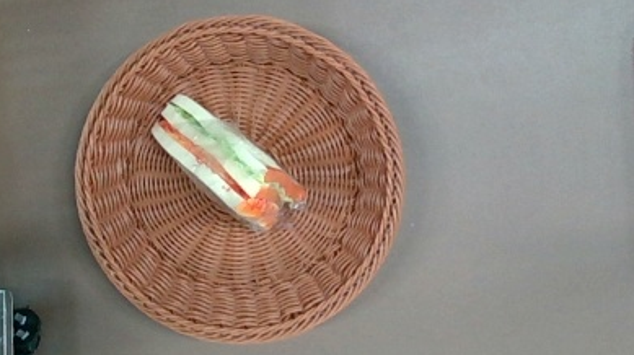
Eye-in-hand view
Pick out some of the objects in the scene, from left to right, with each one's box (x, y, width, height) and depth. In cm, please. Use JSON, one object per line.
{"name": "brown wicker basket", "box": [75, 16, 329, 328], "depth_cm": 61.7}
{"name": "wrapped sandwich", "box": [152, 94, 154, 136], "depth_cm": 49.6}

